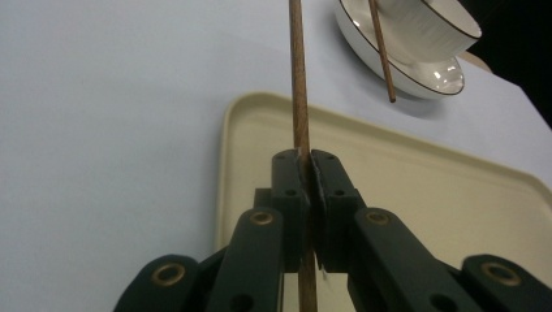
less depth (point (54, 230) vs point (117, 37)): Point (54, 230)
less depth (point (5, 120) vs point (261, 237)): Point (261, 237)
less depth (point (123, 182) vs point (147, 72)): Point (123, 182)
